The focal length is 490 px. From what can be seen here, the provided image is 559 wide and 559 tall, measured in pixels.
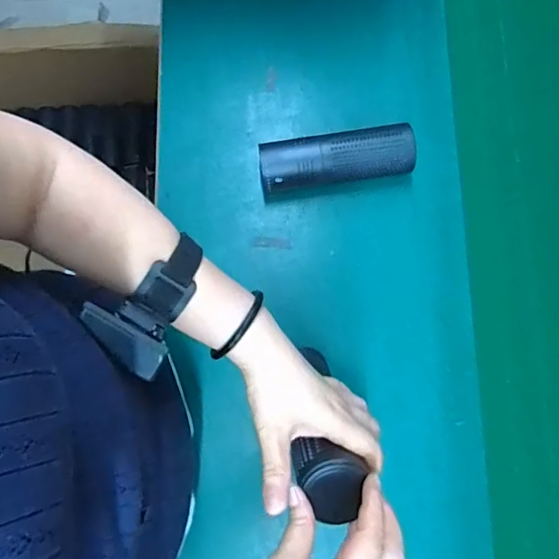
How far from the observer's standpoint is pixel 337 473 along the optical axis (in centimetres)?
36.8

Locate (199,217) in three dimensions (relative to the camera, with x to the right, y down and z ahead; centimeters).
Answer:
(-9.3, -7.2, 55.6)

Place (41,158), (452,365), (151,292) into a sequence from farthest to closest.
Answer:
(452,365) → (151,292) → (41,158)

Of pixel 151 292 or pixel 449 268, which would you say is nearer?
pixel 151 292

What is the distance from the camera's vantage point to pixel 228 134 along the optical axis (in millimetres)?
564

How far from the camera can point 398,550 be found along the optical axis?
1.115 feet

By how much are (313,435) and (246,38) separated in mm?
467

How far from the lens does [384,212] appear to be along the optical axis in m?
0.564

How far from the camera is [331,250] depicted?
0.558 m

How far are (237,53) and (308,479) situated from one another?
1.565 feet

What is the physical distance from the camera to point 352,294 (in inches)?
21.83

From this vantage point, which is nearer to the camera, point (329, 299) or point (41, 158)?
point (41, 158)

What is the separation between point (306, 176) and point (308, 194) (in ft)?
0.106

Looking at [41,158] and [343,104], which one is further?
[343,104]

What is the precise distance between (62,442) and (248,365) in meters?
0.179

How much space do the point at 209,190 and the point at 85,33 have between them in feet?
2.358

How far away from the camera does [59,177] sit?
29.5 centimetres

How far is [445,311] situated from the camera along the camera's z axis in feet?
1.822

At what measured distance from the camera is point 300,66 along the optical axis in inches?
23.14

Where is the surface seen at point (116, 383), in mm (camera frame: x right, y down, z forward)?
(-110, 70, 328)

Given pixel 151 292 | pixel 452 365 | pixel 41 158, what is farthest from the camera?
pixel 452 365

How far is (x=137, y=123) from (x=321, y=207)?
2.570ft

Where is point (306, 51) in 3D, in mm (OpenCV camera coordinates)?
(34, -284, 592)
